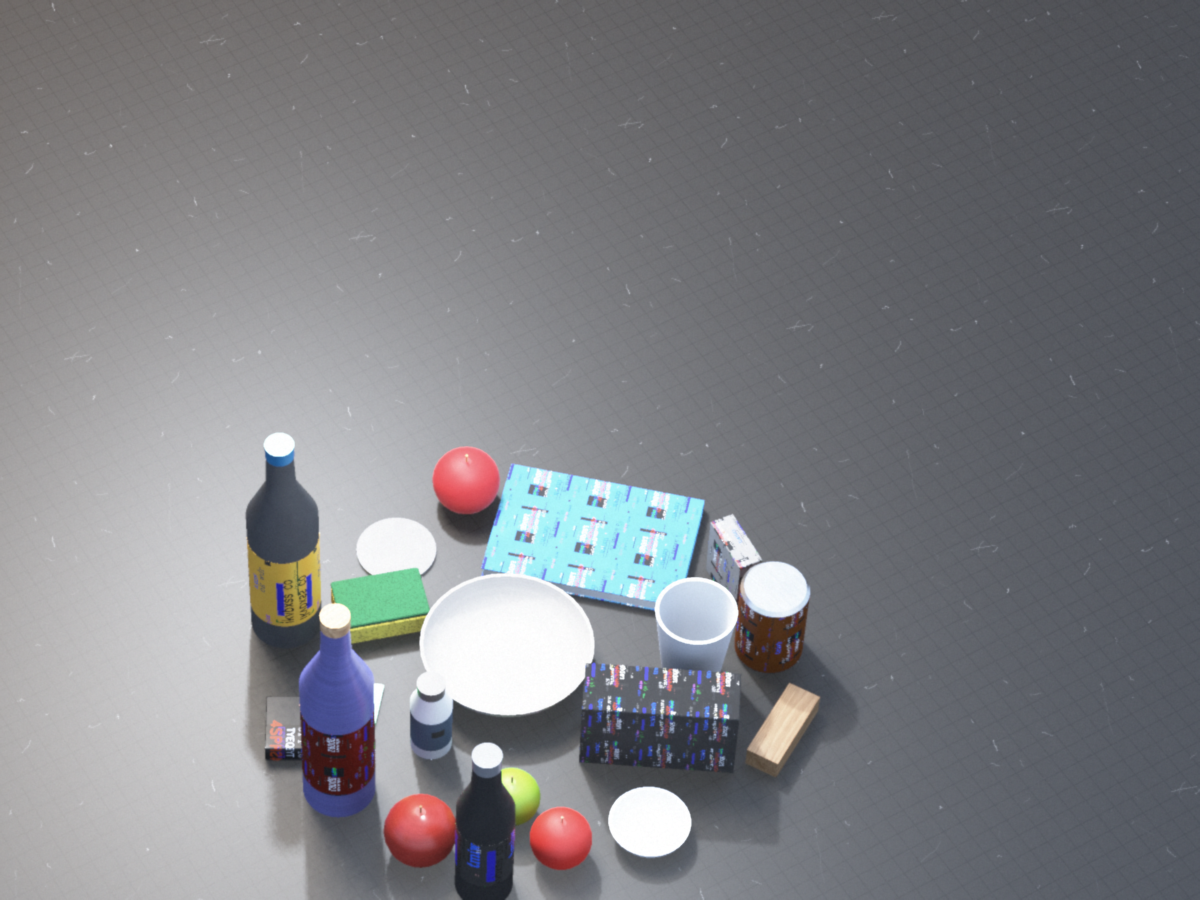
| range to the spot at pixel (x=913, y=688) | 13.7 feet |
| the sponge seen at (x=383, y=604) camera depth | 13.7 feet |
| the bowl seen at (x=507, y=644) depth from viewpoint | 13.7 feet |
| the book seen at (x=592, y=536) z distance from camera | 14.0 feet |
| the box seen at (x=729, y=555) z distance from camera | 13.7 feet |
